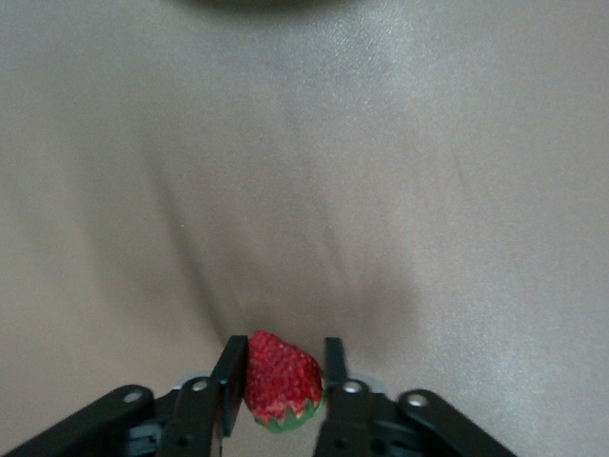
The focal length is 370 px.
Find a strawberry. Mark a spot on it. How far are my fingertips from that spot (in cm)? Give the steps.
Where the fingertips would meet: pixel (284, 372), depth ≈ 16.4 cm
Strawberry: pixel (281, 381), depth ≈ 13.7 cm
Forward = object depth - fingertip depth = 13.7 - 16.4 = -2.7 cm
Right of the fingertips ≈ 0.1 cm
Down from the fingertips ≈ -0.7 cm
Distance = sqrt(forward^2 + right^2 + down^2) = sqrt((-2.7)^2 + 0.1^2 + (-0.7)^2) = 2.8 cm
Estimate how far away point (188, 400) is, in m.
0.109
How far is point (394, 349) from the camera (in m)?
0.151
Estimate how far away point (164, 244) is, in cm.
16.5
